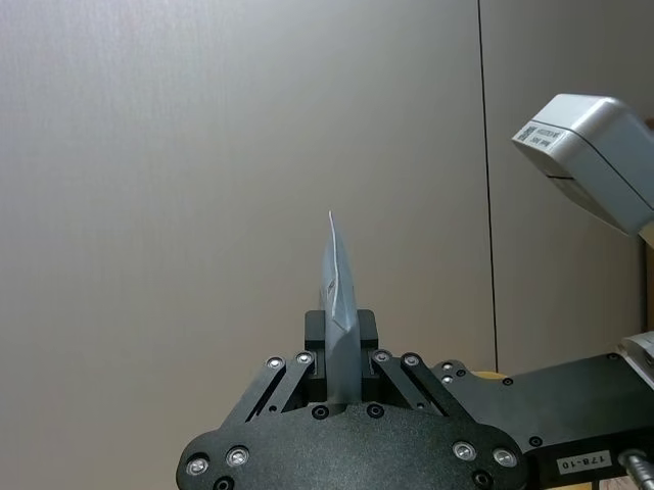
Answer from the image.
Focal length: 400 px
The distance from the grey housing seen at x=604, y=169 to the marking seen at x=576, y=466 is 0.123 metres.
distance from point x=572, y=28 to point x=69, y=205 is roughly 0.819 metres
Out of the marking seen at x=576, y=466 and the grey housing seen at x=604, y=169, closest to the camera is the grey housing.
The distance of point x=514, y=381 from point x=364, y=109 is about 0.391 metres.
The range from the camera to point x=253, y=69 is 0.436 metres.
